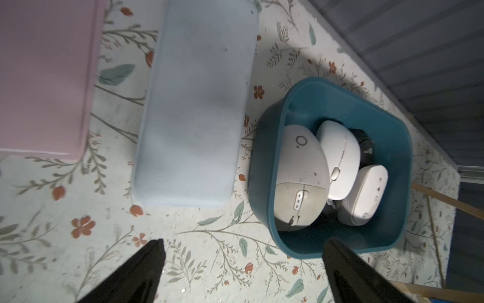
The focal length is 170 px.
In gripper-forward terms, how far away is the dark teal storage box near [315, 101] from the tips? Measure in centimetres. 14.3 cm
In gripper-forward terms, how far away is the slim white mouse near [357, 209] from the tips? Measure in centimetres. 12.0 cm
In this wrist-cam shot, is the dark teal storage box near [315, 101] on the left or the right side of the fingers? right
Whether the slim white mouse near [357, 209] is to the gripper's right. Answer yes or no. yes
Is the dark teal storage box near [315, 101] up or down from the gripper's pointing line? up
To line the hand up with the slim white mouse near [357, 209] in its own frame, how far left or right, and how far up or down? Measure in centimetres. right by 16.5 cm, down by 9.2 cm
